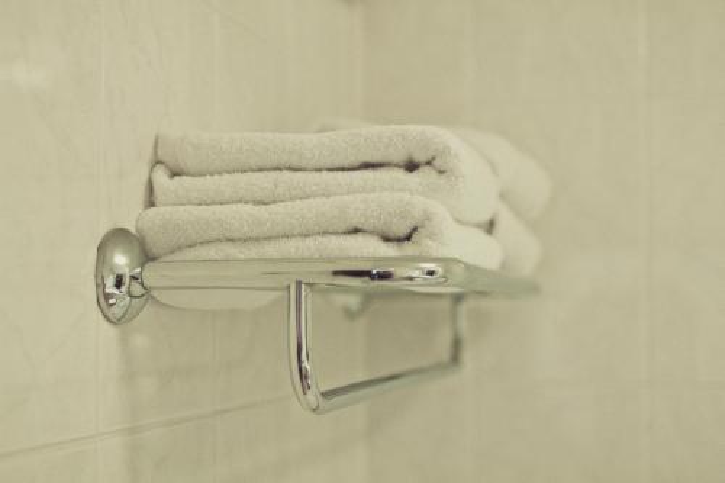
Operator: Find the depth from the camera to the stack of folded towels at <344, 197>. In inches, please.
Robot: The depth is 41.9 inches.
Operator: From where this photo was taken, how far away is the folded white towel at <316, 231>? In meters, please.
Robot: 1.068 meters from the camera.
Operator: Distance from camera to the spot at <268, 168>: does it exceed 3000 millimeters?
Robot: no
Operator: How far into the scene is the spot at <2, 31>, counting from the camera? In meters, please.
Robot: 0.973 meters or so.
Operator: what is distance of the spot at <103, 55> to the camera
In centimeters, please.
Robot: About 107.7 centimeters.
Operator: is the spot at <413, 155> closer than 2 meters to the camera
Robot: yes
